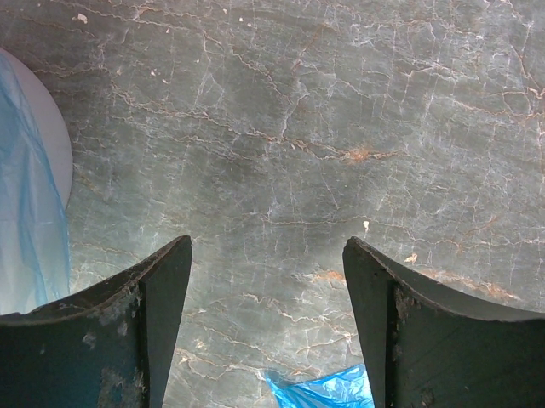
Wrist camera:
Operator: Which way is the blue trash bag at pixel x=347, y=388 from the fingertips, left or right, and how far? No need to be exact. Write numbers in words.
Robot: Seven centimetres to the right.
